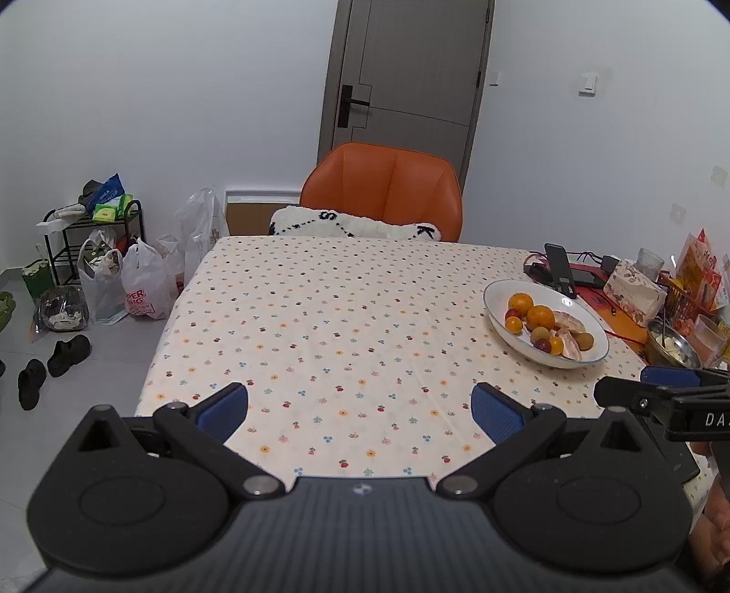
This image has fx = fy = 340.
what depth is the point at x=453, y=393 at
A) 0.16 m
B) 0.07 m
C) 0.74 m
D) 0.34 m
D
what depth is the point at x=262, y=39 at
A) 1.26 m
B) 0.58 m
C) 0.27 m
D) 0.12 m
A
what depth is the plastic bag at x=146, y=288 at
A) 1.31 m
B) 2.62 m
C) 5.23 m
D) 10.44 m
A
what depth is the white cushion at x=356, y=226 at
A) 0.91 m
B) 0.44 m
A
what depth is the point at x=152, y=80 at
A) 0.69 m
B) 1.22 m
B
